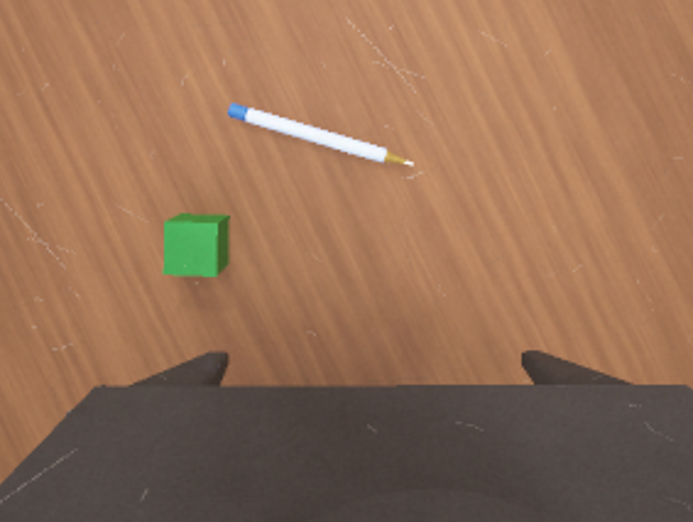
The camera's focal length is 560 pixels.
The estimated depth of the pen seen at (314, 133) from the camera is 31.3 centimetres.
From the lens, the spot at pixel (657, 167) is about 32.3 centimetres away.
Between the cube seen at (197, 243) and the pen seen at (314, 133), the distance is 9.0 centimetres.
